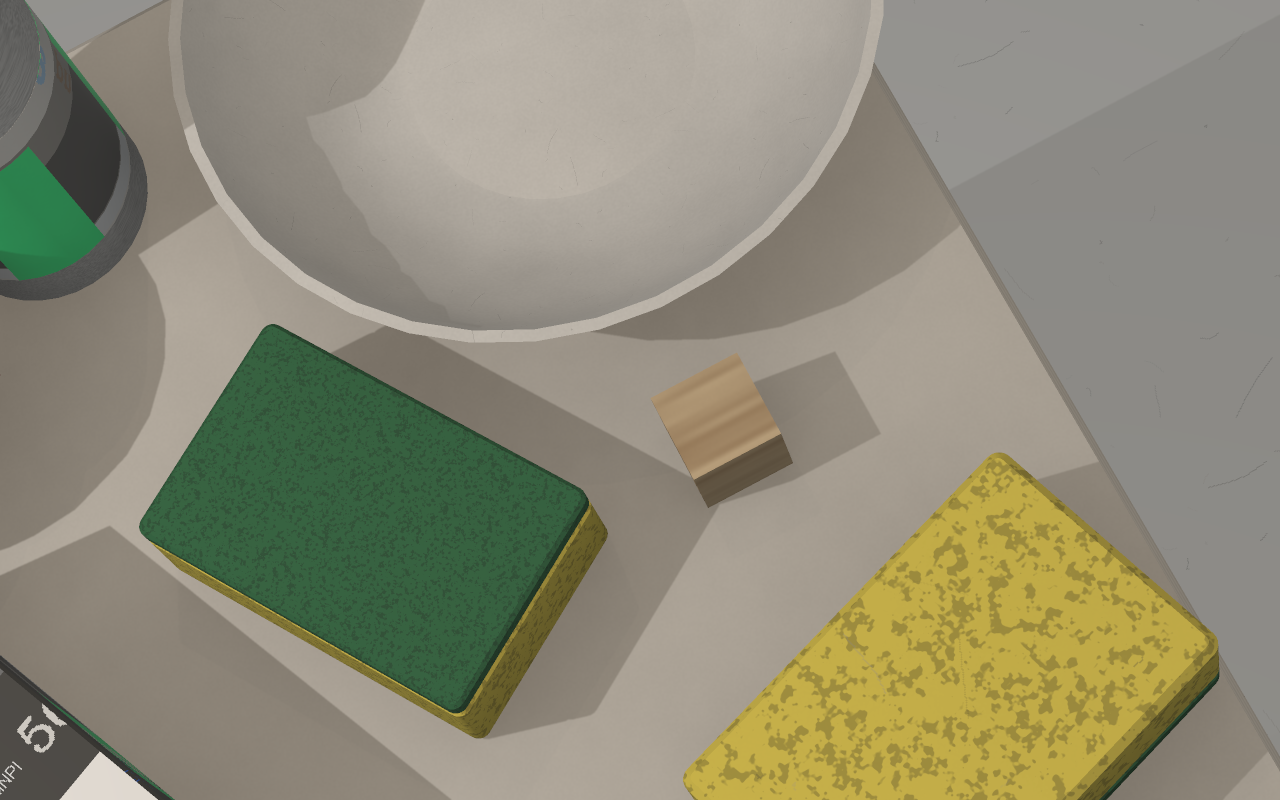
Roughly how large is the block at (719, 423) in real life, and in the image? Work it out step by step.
Real span ≈ 3.1 cm
Opposite edges: (693, 375), (751, 484)
Apparent span = √((751 − 693)² + (484 − 375)²) = 123 px
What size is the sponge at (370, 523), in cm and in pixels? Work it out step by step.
Real span ≈ 9.6 cm
Opposite edges: (200, 426), (552, 627)
Apparent span = √((552 − 200)² + (627 − 426)²) = 405 px
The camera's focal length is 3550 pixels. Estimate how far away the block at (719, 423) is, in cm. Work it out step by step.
Distance = focal length × real span ÷ apparent span = 3550 × 3.1 ÷ 123 = 89.5 cm
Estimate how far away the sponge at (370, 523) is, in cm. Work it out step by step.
Distance = focal length × real span ÷ apparent span = 3550 × 9.6 ÷ 405 = 84.1 cm
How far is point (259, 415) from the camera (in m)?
0.836
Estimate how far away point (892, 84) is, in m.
1.609
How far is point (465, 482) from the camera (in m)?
0.822
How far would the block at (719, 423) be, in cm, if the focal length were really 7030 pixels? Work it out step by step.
Distance = focal length × real span ÷ apparent span = 7030 × 3.1 ÷ 123 = 177.2 cm
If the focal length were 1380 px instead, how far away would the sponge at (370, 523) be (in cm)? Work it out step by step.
Distance = focal length × real span ÷ apparent span = 1380 × 9.6 ÷ 405 = 32.7 cm
